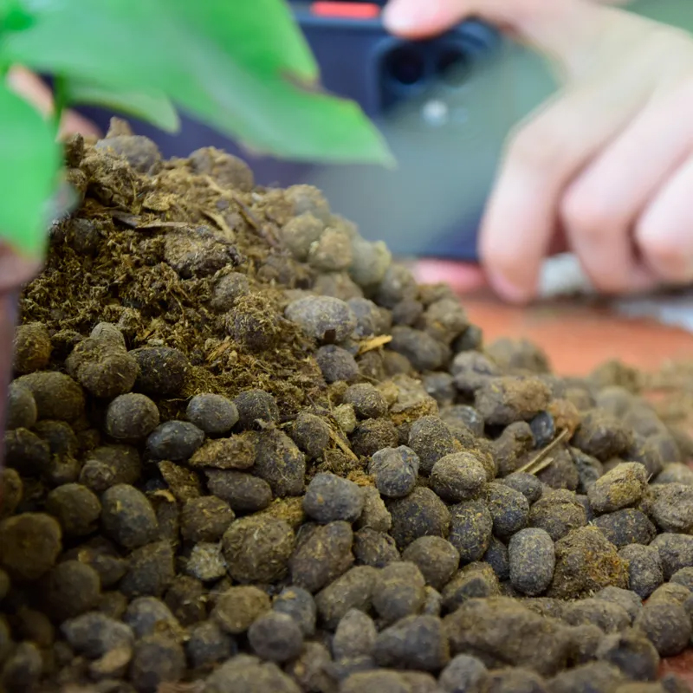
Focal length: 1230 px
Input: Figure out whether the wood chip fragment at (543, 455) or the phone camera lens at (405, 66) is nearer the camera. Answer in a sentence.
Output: For the phone camera lens at (405, 66) versus the wood chip fragment at (543, 455), closer to the camera is the wood chip fragment.
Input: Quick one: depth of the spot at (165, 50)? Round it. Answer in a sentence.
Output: The distance between the camera and the spot at (165, 50) comes out to 19 cm.
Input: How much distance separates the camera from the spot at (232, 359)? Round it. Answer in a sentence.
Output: The depth of the spot at (232, 359) is 26 cm.
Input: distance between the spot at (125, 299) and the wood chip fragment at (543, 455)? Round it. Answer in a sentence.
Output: The spot at (125, 299) and the wood chip fragment at (543, 455) sit about 10 cm from each other.
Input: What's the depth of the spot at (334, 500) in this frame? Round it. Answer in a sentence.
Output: Looking through the camera, the spot at (334, 500) is about 24 cm away.
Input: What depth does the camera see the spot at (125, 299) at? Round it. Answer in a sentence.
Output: The camera depth at the spot at (125, 299) is 26 cm.
